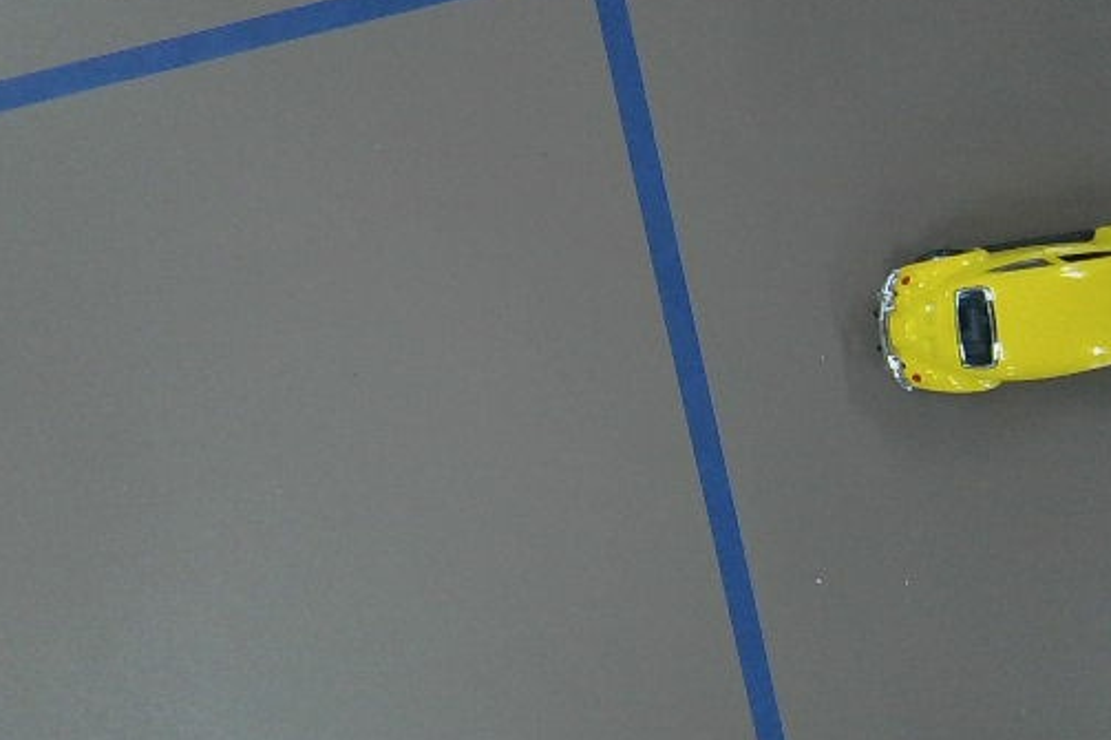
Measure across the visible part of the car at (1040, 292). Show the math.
Physical span ≈ 4.7 cm
Opposite edges: (1033, 238), (1052, 376)
Span in pixels = √((1052 − 1033)² + (376 − 238)²) = 139 px
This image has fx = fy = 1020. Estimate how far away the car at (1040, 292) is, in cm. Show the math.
Depth = focal length × physical span ÷ span in pixels = 1020 × 4.7 ÷ 139 = 34.5 cm
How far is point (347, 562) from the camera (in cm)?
37.3
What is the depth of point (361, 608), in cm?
37.5
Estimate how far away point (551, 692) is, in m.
0.378
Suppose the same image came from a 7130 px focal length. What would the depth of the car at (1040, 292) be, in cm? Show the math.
Depth = focal length × physical span ÷ span in pixels = 7130 × 4.7 ÷ 139 = 241.1 cm
